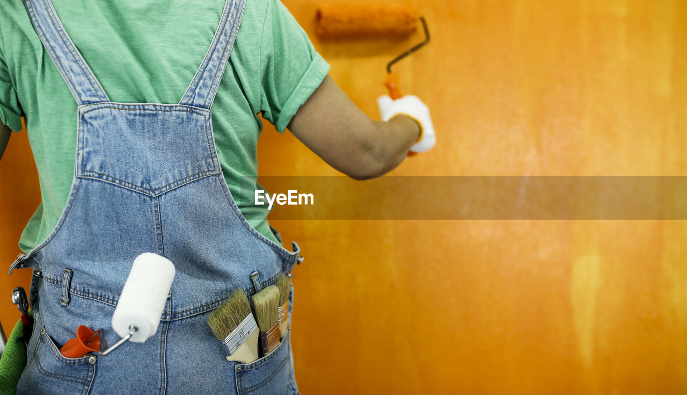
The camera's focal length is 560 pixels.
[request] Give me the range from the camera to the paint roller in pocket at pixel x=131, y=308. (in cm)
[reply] ~66.5 cm
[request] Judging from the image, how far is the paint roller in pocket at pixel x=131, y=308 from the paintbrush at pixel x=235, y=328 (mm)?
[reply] ~228 mm
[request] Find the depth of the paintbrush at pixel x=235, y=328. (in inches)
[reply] ~34.1 in
